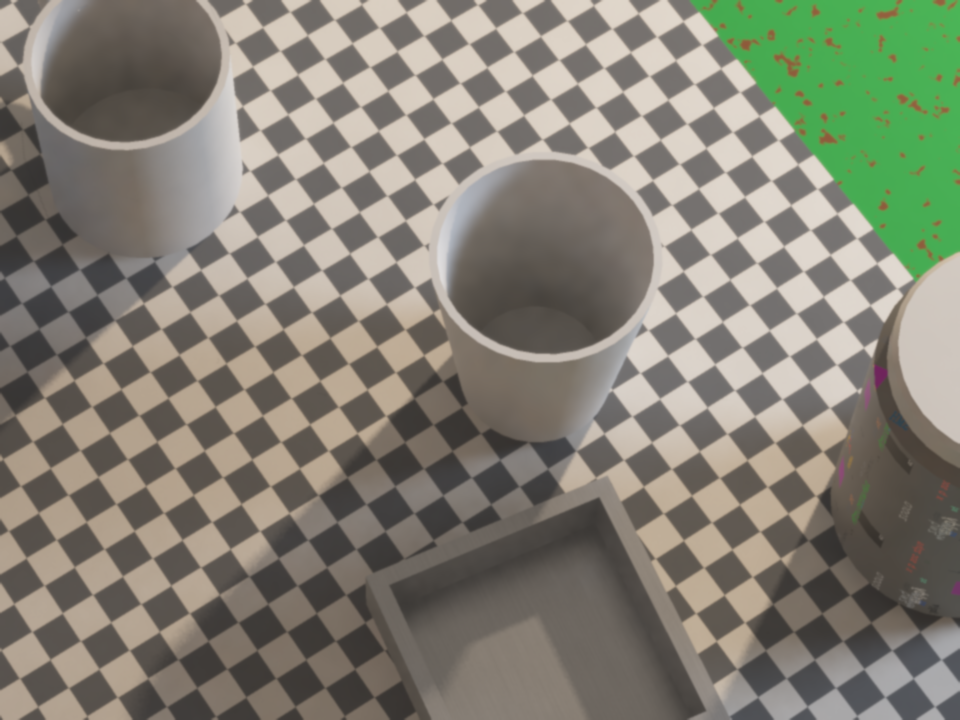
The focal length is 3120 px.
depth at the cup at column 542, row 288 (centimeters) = 119.3
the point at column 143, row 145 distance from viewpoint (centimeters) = 113.2
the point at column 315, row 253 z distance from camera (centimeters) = 121.6
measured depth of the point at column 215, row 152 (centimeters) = 116.9
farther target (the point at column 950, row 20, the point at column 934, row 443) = point at column 950, row 20
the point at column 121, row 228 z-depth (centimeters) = 119.1
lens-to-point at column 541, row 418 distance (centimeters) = 115.5
